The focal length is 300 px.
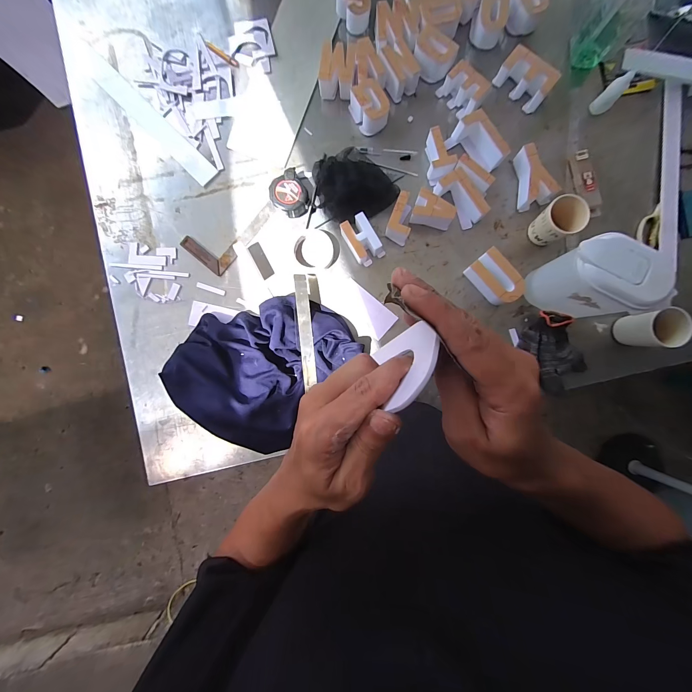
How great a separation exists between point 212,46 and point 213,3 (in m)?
0.103

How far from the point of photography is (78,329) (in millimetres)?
1465

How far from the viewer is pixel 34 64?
1.284 metres

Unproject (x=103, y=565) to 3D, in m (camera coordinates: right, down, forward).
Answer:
(-1.192, 1.079, 1.463)

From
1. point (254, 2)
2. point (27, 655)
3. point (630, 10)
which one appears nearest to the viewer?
point (630, 10)

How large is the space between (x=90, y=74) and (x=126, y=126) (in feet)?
0.492

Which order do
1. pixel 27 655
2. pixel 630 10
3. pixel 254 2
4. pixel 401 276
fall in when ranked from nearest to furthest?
pixel 401 276
pixel 630 10
pixel 254 2
pixel 27 655

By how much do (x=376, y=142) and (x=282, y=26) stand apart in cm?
33.5

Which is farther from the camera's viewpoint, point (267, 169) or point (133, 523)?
point (133, 523)

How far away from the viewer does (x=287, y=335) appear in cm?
59.4

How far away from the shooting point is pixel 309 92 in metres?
0.667

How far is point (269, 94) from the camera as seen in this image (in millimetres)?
665

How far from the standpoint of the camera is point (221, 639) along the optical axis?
0.227 metres

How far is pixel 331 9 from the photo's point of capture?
0.665 meters

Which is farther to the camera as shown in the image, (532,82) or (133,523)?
(133,523)

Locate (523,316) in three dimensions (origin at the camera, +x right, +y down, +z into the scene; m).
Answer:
(0.380, -0.063, 0.637)

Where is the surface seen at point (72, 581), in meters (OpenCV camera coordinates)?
(-1.351, 1.160, 1.468)

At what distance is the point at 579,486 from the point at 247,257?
64.2 centimetres

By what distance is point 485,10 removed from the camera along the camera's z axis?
63.6 cm

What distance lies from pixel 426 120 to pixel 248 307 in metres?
0.588

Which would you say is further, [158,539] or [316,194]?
[158,539]

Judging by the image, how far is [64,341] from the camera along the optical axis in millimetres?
1429

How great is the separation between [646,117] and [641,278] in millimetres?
537
